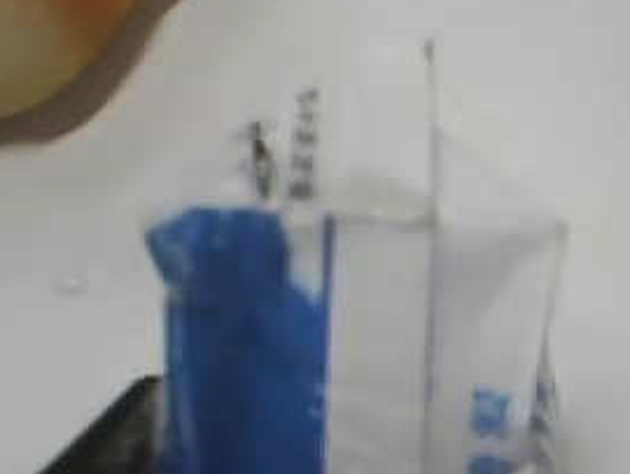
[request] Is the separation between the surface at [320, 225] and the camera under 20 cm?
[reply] Yes
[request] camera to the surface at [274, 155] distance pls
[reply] Roughly 9.5 cm
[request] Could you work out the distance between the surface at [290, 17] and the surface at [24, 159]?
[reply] Roughly 5.4 cm
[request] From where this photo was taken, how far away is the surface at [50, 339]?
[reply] Roughly 20.3 cm
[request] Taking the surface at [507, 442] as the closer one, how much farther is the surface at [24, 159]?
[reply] Roughly 12.2 cm
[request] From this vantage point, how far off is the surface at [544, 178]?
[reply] Roughly 19.6 cm
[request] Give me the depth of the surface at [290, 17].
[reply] Roughly 21.1 cm
